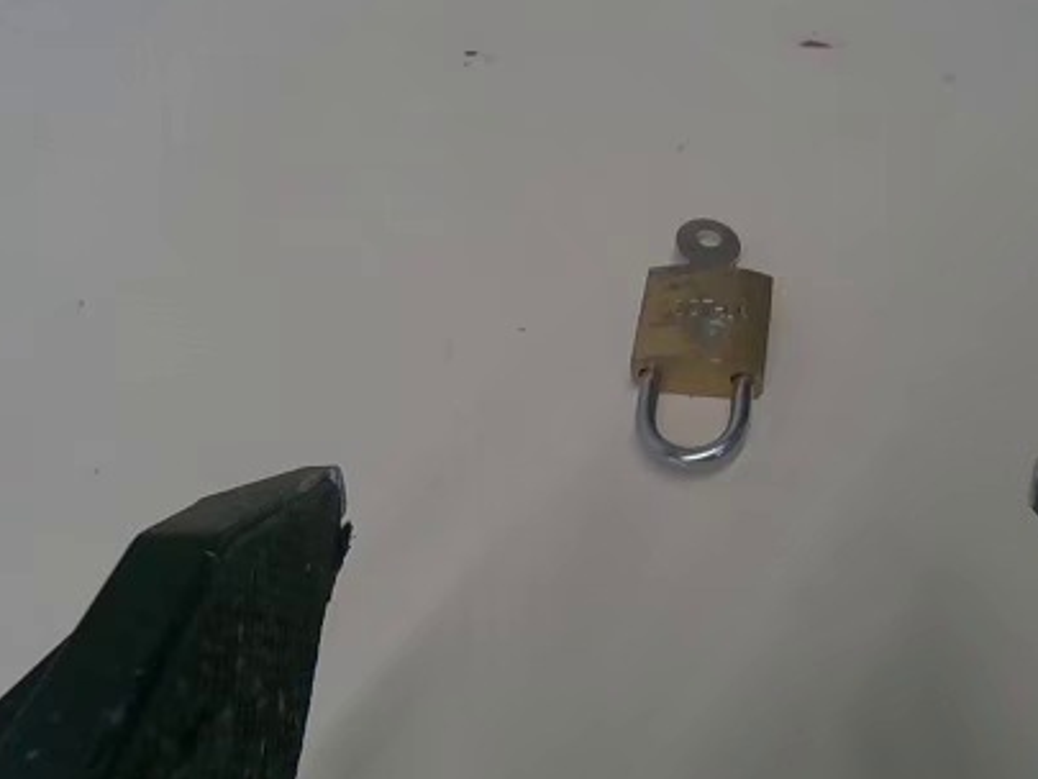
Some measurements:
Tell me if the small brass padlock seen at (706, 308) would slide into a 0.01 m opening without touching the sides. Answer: No
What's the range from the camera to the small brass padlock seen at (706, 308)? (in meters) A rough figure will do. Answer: Somewhere near 0.18 m.
